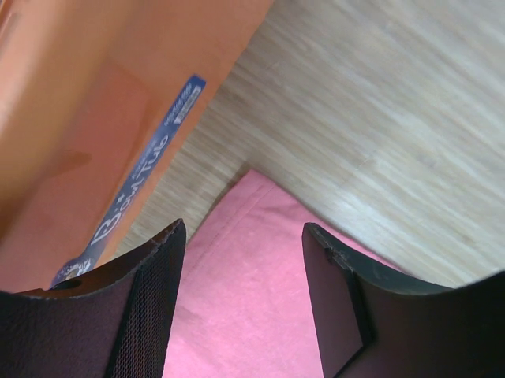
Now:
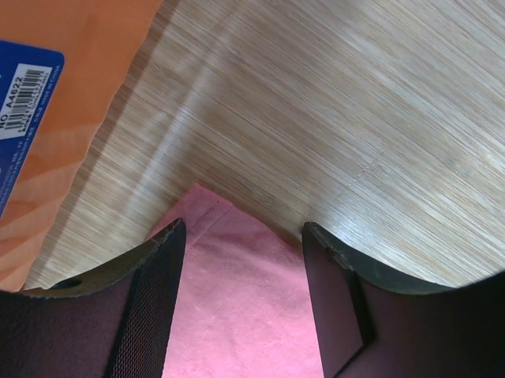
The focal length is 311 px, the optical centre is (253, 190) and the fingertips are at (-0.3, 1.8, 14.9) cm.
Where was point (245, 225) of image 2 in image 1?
[283, 199]
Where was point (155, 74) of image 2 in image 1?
[227, 98]
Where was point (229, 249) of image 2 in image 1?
[270, 217]
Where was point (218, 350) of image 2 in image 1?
[257, 297]
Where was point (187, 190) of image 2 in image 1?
[244, 176]
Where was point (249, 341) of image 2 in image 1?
[281, 290]
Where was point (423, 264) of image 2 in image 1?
[406, 230]
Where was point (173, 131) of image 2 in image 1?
[236, 136]
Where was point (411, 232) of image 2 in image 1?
[397, 207]
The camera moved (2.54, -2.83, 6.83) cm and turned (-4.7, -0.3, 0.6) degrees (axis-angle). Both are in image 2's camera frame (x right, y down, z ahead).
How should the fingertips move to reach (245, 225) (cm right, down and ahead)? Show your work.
Same point in image 1: (283, 199)
Lens distortion: small
Without the rotation = (283, 199) rotated by (4.7, 0.3, -0.6) degrees = (285, 173)
Parallax in y = 173 - 225 = -52 px
Pixels from centre = 173 - 190 = -17 px
Depth = (focal length × move down - pixels from centre × move ahead) / parallax = (311 × (-2.83) - (-17) × 6.83) / (-52) = (-880.13 - (-116.11)) / (-52) = -764.02 / (-52) = 14.7 cm
Right of the camera = (x - centre x) × depth / focal length = (245 - 253) × 14.7 / 311 = -0.4 cm
Down from the camera = (y - centre y) × depth / focal length = (225 - 190) × 14.7 / 311 = 1.7 cm
Offset = (right, down, depth) - fingertips = (-0.4, 1.7, 14.7) - (-0.3, 1.8, 14.9) = (-0.1, -0.1, -0.2) cm
Between the fingers? yes
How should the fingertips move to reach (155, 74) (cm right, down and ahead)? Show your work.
Same point in image 1: (227, 98)
Lens distortion: small
Without the rotation = (227, 98) rotated by (4.7, 0.3, -0.6) degrees = (227, 70)
Parallax in x = 227 - 155 = 72 px
Pixels from centre = 227 - 253 = -26 px
Depth = (focal length × move right - pixels from centre × move ahead) / parallax = (311 × 2.54 - (-26) × 6.83) / 72 = (789.94 - (-177.58)) / 72 = 967.52 / 72 = 13.4 cm
Right of the camera = (x - centre x) × depth / focal length = (155 - 253) × 13.4 / 311 = -4.2 cm
Down from the camera = (y - centre y) × depth / focal length = (74 - 190) × 13.4 / 311 = -5.0 cm
Offset = (right, down, depth) - fingertips = (-4.2, -5.0, 13.4) - (-0.3, 1.8, 14.9) = (-3.9, -6.8, -1.5) cm
Between the fingers? no
